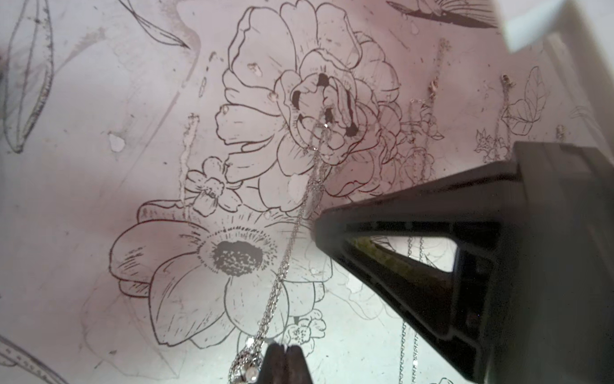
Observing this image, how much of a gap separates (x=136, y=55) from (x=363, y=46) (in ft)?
0.377

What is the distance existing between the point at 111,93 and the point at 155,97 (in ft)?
0.050

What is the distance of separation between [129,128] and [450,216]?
0.119 meters

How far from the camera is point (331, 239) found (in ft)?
0.466

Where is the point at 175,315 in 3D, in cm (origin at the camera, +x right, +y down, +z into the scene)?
(-5.4, 4.7, 12.1)

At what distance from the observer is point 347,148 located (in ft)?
0.535

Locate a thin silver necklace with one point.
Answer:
(290, 252)

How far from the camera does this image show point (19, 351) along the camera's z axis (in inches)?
3.79

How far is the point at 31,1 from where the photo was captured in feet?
0.324

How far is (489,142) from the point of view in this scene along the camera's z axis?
0.222m

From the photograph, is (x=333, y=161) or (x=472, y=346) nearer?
(x=472, y=346)

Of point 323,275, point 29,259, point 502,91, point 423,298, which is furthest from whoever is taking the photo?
point 502,91

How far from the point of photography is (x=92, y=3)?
0.353ft

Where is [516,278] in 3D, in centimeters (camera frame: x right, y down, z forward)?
(5.8, 2.3, 8.9)

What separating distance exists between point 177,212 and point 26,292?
0.181ft

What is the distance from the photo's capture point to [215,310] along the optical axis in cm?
12.8

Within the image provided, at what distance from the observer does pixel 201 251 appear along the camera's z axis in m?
0.126

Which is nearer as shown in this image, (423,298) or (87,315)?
(87,315)
